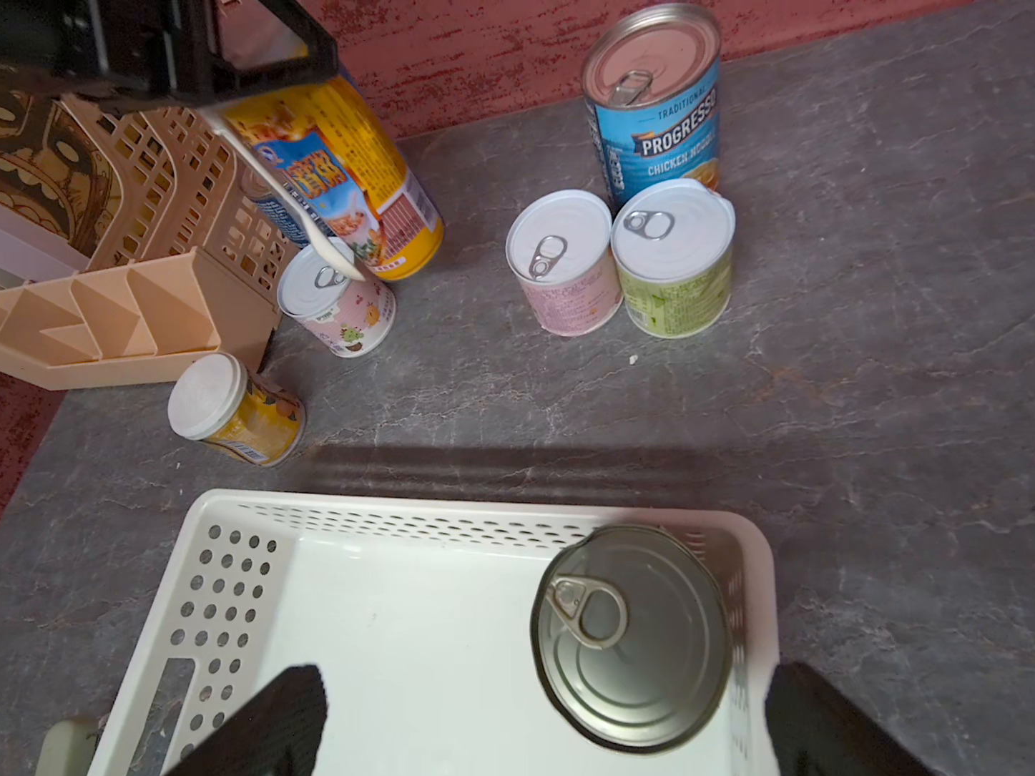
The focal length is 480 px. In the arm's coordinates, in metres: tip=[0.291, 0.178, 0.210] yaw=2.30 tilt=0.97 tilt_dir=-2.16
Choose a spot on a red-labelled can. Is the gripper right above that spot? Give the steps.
Red-labelled can: pixel (632, 639)
Spot straight below the gripper: (625, 689)
Gap right in the picture ≈ 0.004 m
Gap up in the picture ≈ 0.015 m
Picture right, in the arm's axes = (cos(yaw), sin(yaw)) = (cos(2.30), sin(2.30)) = (-0.666, 0.746)
Picture up, in the arm's axes = (-sin(yaw), cos(yaw)) = (-0.746, -0.666)
Move = gap right × picture right + gap up × picture up = 0.004 × (-0.666, 0.746) + 0.015 × (-0.746, -0.666) = (-0.014, -0.007) m
New position = tip + move = (0.291, 0.178) + (-0.014, -0.007) = (0.277, 0.171) m
Distance to move = √((-0.014)² + (-0.007)²) = 0.016 m
Lined up (within 0.02 m)? 0.016 < 0.02, so yes
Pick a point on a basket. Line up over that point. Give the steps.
Basket: pixel (222, 594)
Spot straight below the gripper: (625, 689)
Gap right in the picture ≈ -0.272 m
Gap up in the picture ≈ 0.046 m
Picture right, in the arm's axes = (cos(yaw), sin(yaw)) = (cos(2.30), sin(2.30)) = (-0.666, 0.746)
Picture up, in the arm's axes = (-sin(yaw), cos(yaw)) = (-0.746, -0.666)
Move = gap right × picture right + gap up × picture up = -0.272 × (-0.666, 0.746) + 0.046 × (-0.746, -0.666) = (0.147, -0.234) m
New position = tip + move = (0.291, 0.178) + (0.147, -0.234) = (0.438, -0.056) m
Distance to move = √(0.147² + (-0.234)²) = 0.276 m
Lined up to begin with (within 0.02 m)? 0.276 ≥ 0.02, so no
